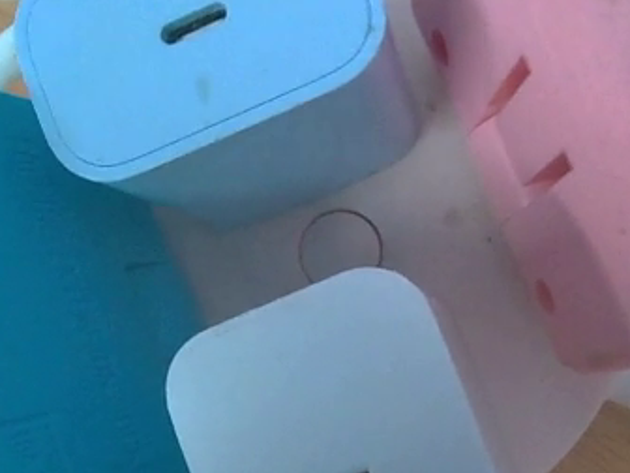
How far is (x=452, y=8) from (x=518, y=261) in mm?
38

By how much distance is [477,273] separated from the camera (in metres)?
0.121

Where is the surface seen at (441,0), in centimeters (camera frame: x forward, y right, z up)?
(10.8, 1.8, 3.4)

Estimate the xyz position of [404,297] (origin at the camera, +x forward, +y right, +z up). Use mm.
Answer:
(73, 9, -6)

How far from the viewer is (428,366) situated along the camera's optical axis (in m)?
0.071

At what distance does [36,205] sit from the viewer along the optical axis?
99 millimetres

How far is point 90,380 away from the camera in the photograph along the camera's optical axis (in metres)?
0.092

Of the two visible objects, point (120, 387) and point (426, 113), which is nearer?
point (120, 387)

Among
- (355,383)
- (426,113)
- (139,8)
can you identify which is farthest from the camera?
(426,113)

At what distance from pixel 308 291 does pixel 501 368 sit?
0.184 feet

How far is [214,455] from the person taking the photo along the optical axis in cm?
7.4

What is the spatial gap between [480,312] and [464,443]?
5.3cm

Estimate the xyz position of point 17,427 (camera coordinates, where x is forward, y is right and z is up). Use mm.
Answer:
(81, -31, -20)

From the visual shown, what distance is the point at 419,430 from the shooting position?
0.070 meters

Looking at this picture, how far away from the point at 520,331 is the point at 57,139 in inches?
2.89

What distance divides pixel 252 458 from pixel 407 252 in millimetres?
59

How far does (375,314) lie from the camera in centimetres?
7.3

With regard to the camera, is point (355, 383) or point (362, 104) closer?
point (355, 383)

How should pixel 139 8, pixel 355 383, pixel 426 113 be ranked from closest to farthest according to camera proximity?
pixel 355 383
pixel 139 8
pixel 426 113

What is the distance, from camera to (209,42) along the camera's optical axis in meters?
0.090

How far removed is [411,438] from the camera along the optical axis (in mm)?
70

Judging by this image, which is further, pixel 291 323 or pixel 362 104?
pixel 362 104

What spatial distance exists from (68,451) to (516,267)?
2.86 inches
